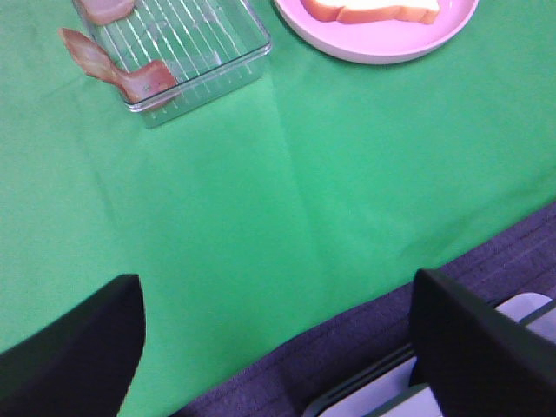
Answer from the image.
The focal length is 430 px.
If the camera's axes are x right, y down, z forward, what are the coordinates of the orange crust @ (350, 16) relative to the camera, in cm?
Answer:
(7.2, -16.7, 41.7)
